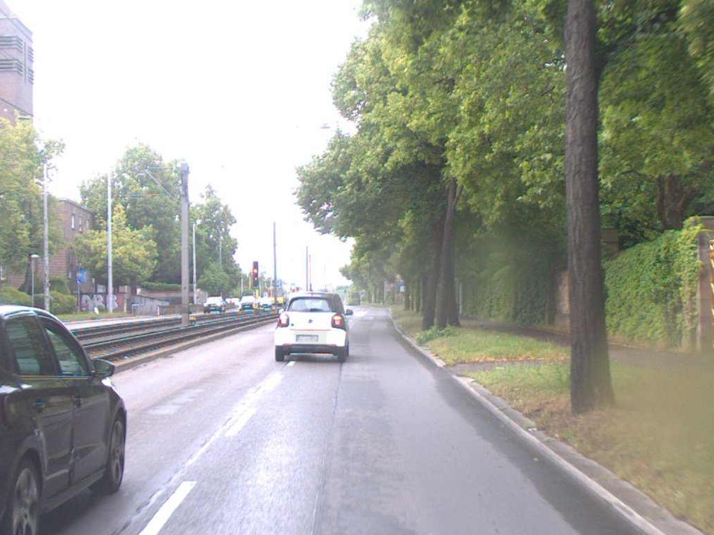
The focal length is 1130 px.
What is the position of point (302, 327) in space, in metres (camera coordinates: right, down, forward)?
(-1.19, 1.26, 24.79)

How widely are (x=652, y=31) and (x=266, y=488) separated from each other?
20.3 ft

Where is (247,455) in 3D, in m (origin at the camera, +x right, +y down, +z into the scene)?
(-1.04, 1.71, 10.77)

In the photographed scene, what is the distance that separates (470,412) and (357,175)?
26.4m

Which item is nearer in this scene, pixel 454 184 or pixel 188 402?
pixel 188 402

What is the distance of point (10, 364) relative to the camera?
5.35m

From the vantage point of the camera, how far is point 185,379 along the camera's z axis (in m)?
19.7

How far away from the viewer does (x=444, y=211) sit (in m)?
39.6

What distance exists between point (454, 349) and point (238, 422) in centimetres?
1367

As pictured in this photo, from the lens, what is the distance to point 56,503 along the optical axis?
679 centimetres

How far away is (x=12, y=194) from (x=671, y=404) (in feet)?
230

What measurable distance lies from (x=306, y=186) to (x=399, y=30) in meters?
28.7

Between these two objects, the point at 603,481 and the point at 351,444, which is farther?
the point at 351,444

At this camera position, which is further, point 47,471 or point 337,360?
point 337,360

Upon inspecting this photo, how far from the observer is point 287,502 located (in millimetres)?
8333

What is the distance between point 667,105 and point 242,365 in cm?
1212

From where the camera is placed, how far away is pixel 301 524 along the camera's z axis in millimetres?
7455

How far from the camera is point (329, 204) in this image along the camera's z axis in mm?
44651

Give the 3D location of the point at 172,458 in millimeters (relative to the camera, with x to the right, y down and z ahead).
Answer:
(-1728, 1708, 10538)

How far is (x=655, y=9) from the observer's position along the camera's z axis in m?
12.2

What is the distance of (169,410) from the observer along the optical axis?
1492 centimetres

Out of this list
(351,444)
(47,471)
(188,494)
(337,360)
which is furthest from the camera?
(337,360)

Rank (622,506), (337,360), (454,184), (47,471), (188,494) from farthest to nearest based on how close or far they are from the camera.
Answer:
(454,184) → (337,360) → (188,494) → (622,506) → (47,471)
